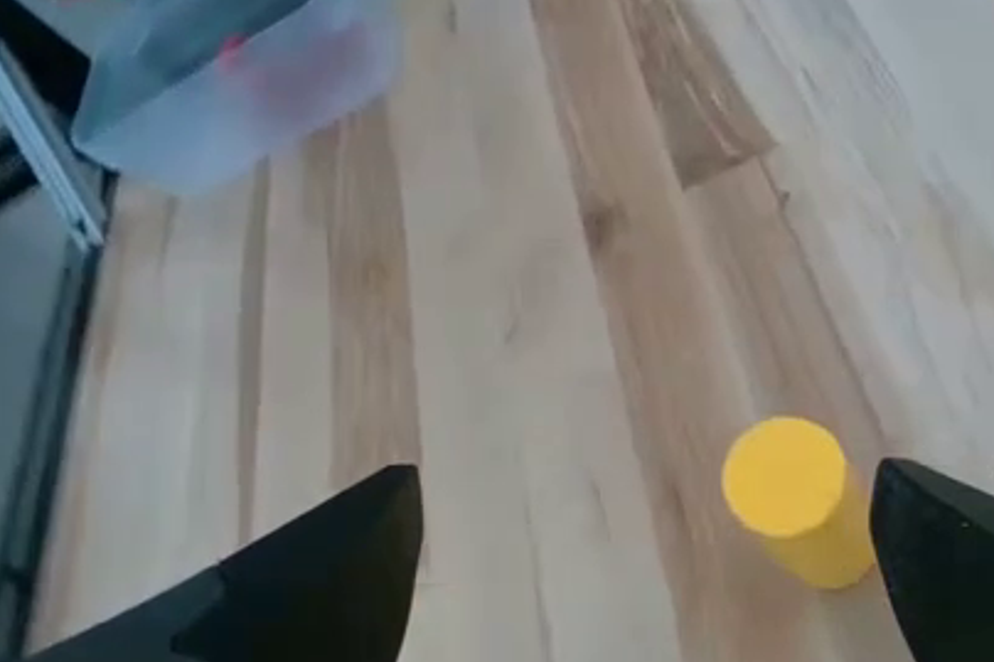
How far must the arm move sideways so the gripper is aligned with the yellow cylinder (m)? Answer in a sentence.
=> The TCP must translate sideways to align with the yellow cylinder, by 0.040 m to the right.
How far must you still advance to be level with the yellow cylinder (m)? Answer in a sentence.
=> The approach depth from the fingertips to the yellow cylinder is about 0.068 m.
